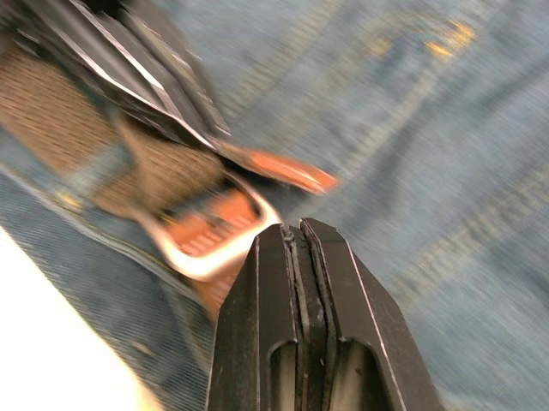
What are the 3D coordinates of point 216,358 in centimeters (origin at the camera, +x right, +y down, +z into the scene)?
(-1.0, 2.7, 5.7)

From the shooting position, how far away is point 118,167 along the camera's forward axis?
0.126 meters

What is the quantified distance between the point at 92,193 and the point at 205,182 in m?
0.047

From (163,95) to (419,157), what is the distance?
0.105 meters

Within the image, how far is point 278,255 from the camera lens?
0.067 meters

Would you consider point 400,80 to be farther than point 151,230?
Yes

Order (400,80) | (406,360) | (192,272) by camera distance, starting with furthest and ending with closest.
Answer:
(400,80) > (192,272) > (406,360)

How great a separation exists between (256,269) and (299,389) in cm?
2.2

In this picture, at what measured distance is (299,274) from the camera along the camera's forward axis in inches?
2.58

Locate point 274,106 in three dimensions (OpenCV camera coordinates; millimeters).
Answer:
(0, -45, 158)

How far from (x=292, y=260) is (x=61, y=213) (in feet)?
0.324

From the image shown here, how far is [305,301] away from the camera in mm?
62

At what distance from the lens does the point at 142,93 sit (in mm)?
108

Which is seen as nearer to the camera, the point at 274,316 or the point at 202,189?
the point at 274,316

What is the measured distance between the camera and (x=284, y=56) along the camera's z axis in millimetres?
167

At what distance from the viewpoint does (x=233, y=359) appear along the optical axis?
54 millimetres

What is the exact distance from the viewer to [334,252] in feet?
0.234

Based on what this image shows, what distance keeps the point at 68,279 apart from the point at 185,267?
0.064 meters

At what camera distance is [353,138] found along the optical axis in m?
0.146

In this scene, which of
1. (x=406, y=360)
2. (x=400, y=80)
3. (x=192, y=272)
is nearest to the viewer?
(x=406, y=360)

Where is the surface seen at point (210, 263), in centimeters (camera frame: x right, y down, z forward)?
(-1.8, 1.7, 9.7)

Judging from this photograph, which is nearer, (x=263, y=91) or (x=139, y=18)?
(x=139, y=18)

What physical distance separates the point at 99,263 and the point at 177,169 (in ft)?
0.144
